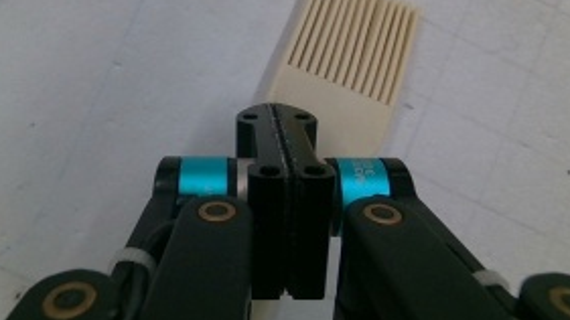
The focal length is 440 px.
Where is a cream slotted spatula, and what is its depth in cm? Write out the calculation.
Position in the image: (341, 51)
Endpoints: (280, 41), (401, 94)
Size in pixels = √((401 − 280)² + (94 − 41)²) = 132 px
Physical size ≈ 3.6 cm
Depth = focal length × physical size ÷ size in pixels = 440 × 3.6 ÷ 132 = 12.0 cm
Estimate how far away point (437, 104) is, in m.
0.119
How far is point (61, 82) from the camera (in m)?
0.113
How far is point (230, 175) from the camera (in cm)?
7.6
